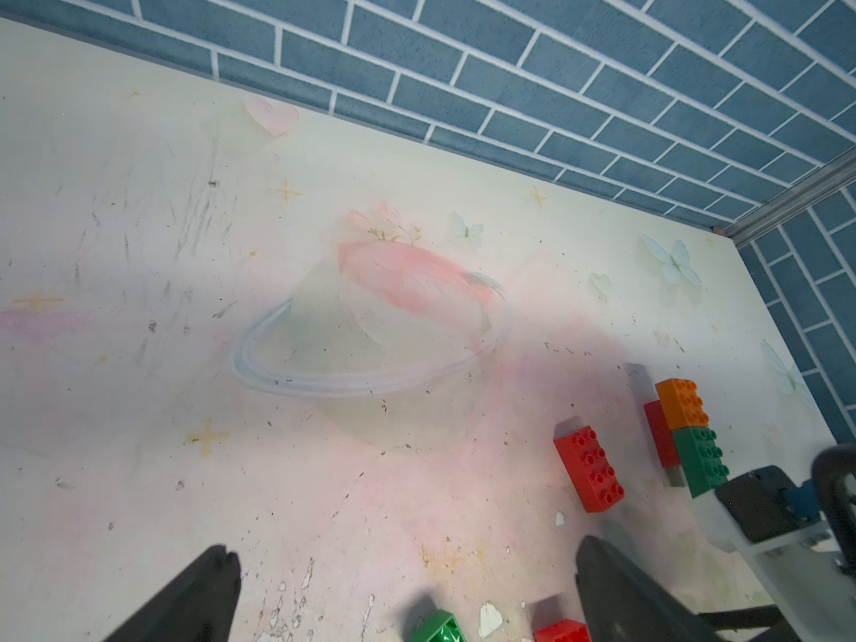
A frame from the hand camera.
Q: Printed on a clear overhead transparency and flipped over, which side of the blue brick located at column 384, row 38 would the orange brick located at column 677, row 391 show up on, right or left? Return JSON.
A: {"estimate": "left"}
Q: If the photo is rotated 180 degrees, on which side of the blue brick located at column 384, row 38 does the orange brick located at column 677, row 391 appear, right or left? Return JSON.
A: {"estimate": "left"}
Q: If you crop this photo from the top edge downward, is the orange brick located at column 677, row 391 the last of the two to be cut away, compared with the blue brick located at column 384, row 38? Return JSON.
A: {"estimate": "yes"}
